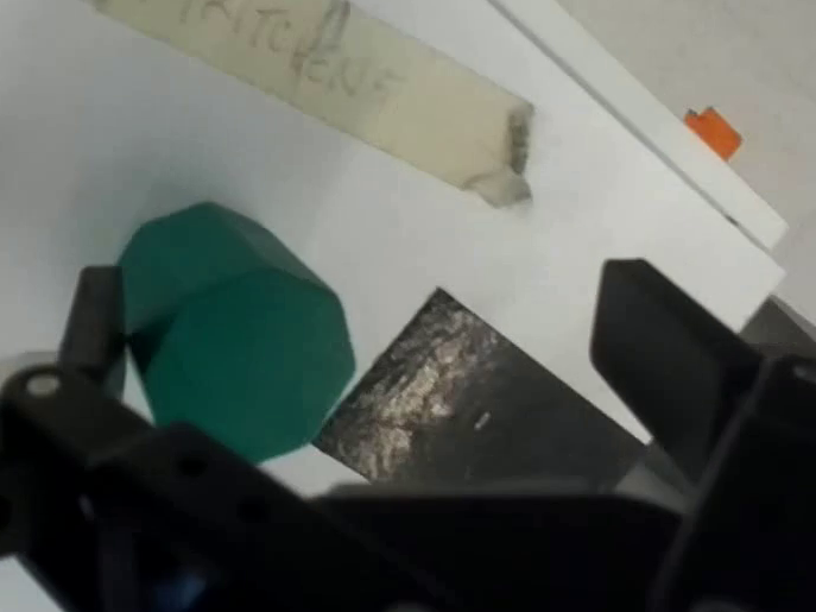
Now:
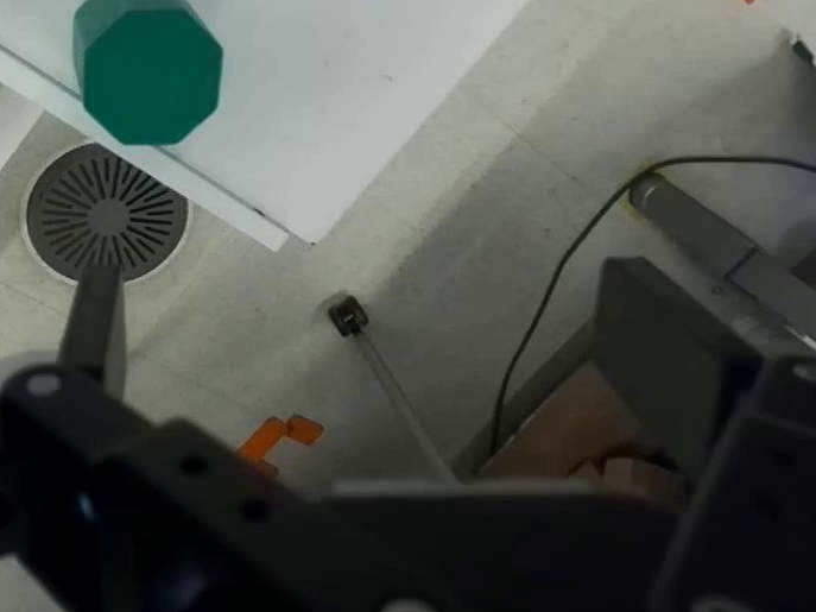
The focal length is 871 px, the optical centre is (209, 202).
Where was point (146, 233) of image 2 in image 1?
hidden
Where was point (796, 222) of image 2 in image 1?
hidden
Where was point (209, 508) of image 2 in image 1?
on the gripper
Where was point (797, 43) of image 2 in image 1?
hidden
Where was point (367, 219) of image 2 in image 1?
hidden
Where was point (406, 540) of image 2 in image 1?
on the gripper
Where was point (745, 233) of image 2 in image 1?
hidden
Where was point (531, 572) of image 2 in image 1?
on the gripper
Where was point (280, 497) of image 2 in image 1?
on the gripper
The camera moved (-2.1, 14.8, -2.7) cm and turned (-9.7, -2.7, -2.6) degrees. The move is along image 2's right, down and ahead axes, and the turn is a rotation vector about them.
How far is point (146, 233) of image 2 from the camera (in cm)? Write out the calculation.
Same point in image 1: hidden, so can't triangulate
Depth ~ 122.0 cm
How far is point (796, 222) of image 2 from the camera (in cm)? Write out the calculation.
Same point in image 1: hidden, so can't triangulate
Depth ~ 146.4 cm
